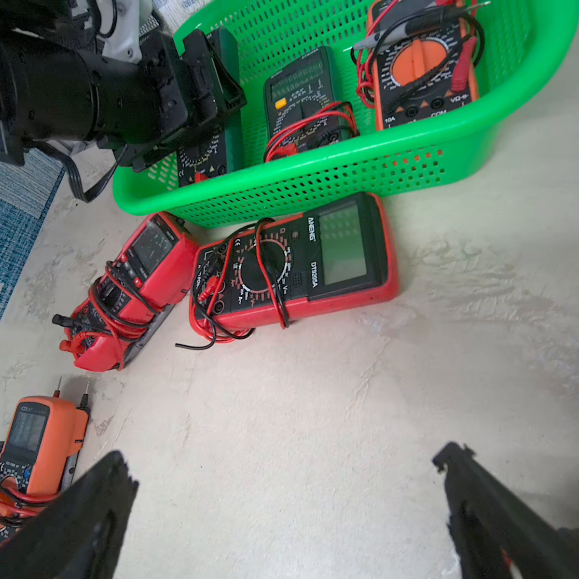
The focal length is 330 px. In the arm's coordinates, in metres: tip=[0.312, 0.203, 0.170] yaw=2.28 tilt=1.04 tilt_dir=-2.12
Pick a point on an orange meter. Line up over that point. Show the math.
Orange meter: at (424, 66)
Spot straight below the gripper: (393, 477)
Error right in the picture ≈ 0.078 m
Error up in the picture ≈ 0.275 m
Picture right, in the arm's axes = (cos(yaw), sin(yaw)) = (cos(2.28), sin(2.28)) = (-0.651, 0.759)
Picture up, in the arm's axes = (-sin(yaw), cos(yaw)) = (-0.759, -0.651)
Move = error right × picture right + error up × picture up = 0.078 × (-0.651, 0.759) + 0.275 × (-0.759, -0.651) = (-0.260, -0.120) m
Goal = tip + move = (0.312, 0.203) + (-0.260, -0.120) = (0.052, 0.083) m
Length of the move = √((-0.260)² + (-0.120)²) = 0.286 m
Lined up before moving (within 0.02 m)? 0.286 ≥ 0.02, so no
